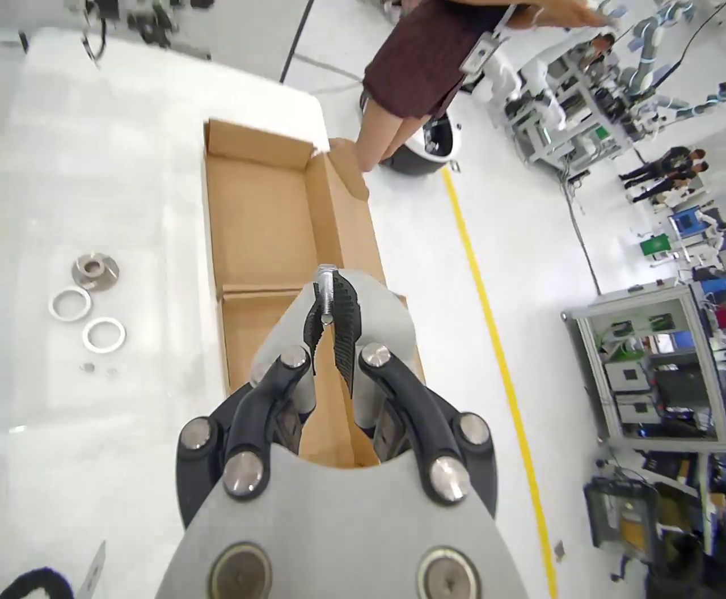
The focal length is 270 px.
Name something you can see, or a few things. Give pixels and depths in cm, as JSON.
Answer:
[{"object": "bolt", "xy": [325, 295], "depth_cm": 12.4}]

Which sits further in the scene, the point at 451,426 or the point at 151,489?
the point at 151,489

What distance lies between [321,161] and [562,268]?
3.099 meters

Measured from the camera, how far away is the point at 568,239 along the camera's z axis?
2989mm

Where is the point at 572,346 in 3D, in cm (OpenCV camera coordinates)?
(202.9, 53.8, 235.7)

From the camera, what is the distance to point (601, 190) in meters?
4.000

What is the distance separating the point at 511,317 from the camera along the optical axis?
204.1cm

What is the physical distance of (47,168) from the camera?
39.2 cm

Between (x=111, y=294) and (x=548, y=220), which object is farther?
(x=548, y=220)

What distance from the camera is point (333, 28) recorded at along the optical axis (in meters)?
2.057

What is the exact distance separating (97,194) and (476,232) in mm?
2258

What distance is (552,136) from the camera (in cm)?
300.1

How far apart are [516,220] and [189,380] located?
2.900 m

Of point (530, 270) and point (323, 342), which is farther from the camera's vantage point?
point (530, 270)

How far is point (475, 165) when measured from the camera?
8.085ft

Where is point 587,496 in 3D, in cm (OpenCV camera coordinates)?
(185.3, 161.7, 190.4)

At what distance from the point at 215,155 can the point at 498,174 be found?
2873 mm

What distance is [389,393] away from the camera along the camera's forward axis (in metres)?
0.079
